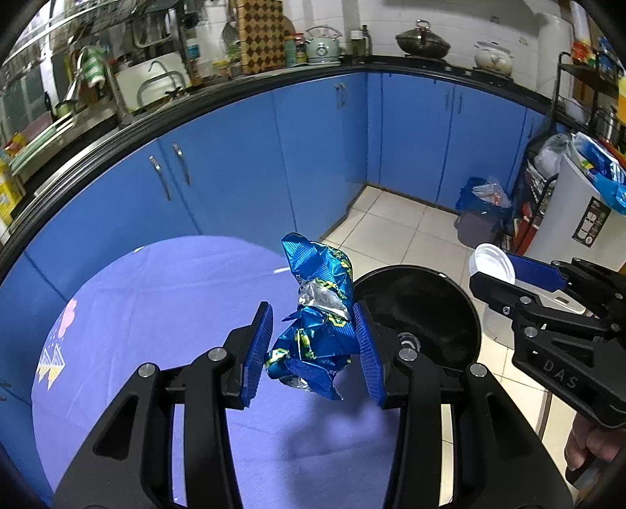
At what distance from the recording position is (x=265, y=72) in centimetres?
86.2

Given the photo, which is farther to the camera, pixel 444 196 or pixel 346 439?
pixel 444 196

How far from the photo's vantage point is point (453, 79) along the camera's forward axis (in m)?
0.740

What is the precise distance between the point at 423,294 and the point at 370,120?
1.118 m

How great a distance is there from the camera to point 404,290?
0.405 metres

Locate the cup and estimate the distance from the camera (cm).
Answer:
[491,262], 14.1 cm

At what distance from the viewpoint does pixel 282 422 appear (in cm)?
17.6

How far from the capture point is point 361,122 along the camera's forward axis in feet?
3.628

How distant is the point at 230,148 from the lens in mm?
559

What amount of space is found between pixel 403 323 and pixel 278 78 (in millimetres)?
737

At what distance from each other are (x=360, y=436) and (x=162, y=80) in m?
1.108

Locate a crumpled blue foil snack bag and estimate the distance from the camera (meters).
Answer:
(319, 314), 0.102 meters

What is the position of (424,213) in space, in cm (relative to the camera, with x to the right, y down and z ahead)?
(64.3, -23.8, 128.0)

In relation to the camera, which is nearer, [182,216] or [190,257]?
[190,257]

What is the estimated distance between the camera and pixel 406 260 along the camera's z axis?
1.060 metres

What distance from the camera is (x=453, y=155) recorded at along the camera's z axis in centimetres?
101.6

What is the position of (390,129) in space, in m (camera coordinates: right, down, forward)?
(0.416, -0.668, 1.132)

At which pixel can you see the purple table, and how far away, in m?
(155, 314), 0.263 m

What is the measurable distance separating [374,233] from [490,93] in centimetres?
93.3

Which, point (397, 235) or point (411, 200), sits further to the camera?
point (411, 200)
